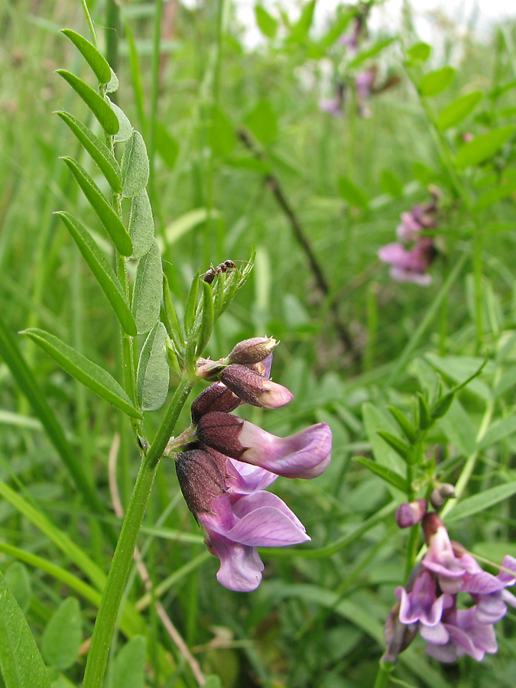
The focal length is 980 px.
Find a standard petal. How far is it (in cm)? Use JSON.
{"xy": [288, 450], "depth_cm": 9.8}
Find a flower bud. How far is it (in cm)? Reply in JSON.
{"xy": [254, 387], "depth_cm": 9.7}
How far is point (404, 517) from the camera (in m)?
0.116
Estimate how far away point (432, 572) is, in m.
0.118
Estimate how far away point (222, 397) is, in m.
0.101
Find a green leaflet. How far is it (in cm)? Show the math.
Location: (100, 270)
Opposite edges: (63, 211), (135, 335)
Size in the image = sqrt((135 - 63)**2 + (335 - 211)**2) = 143 px
Real size ~ 1.4 cm
Distance from the camera = focal length * real size / size in the image = 980 * 1.4 / 143 = 9.6 cm
